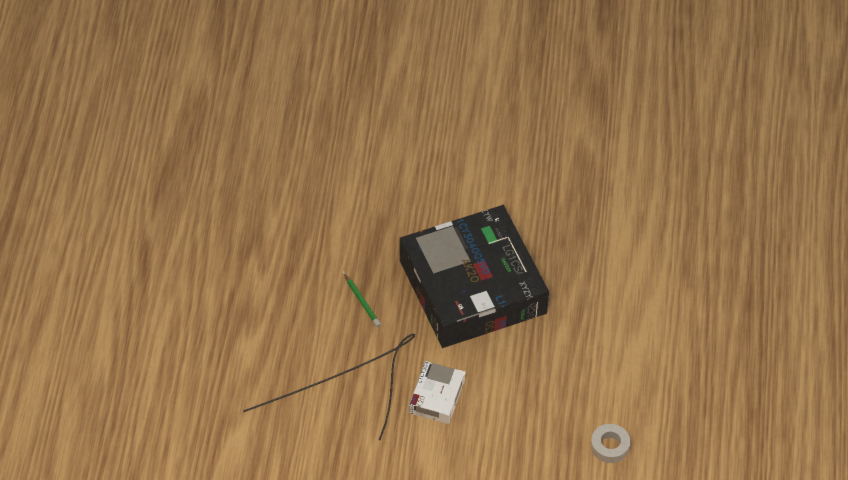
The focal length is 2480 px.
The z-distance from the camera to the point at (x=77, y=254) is 413 cm.
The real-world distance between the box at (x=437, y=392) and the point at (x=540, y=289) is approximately 24 cm.
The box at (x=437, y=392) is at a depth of 394 cm.
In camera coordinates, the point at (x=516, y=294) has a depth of 401 cm.
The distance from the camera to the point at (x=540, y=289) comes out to 402 cm.
